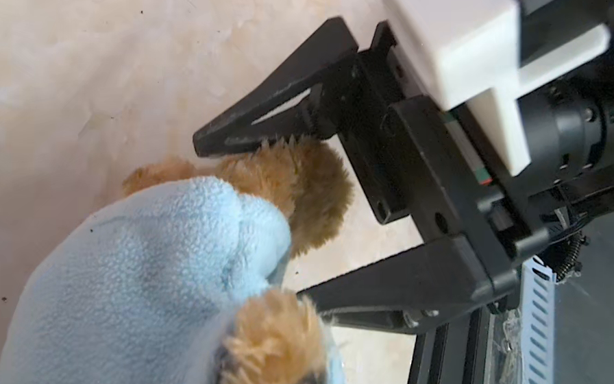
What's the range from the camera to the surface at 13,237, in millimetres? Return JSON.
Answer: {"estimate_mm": 254}
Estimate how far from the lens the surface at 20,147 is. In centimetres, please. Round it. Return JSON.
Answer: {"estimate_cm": 27}
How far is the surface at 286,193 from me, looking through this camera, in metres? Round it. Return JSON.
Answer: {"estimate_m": 0.19}
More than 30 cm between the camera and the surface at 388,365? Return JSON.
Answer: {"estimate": true}
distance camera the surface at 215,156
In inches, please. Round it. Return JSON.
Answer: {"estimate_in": 8}
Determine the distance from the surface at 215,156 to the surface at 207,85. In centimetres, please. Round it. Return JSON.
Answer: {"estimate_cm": 17}
